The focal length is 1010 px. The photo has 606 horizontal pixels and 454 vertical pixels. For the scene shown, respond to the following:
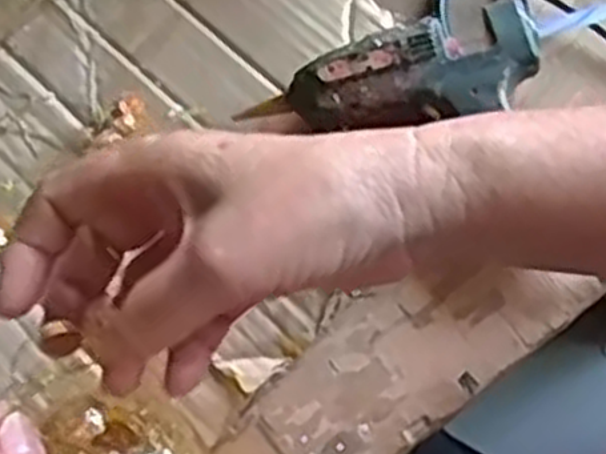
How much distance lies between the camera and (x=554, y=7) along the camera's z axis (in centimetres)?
46.9

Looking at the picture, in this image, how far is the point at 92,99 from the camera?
503 mm

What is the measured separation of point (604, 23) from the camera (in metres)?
0.465

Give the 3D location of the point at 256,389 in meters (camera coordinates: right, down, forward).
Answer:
(-0.018, 0.067, 0.441)

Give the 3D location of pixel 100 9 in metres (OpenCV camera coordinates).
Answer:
(-0.098, -0.108, 0.520)

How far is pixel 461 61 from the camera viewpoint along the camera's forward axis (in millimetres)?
436

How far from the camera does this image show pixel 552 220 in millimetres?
315

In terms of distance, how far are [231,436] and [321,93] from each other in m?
0.149

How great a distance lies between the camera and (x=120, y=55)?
508 millimetres

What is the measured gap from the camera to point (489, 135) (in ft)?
1.032

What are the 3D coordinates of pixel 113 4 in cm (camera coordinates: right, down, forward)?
(-9.2, -11.1, 51.9)

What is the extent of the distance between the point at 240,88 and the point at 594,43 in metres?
0.169

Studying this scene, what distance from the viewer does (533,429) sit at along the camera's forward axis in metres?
1.236

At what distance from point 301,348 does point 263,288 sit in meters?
0.144

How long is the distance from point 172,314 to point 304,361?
14.8 centimetres

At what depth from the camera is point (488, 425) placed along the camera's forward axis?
1252 millimetres
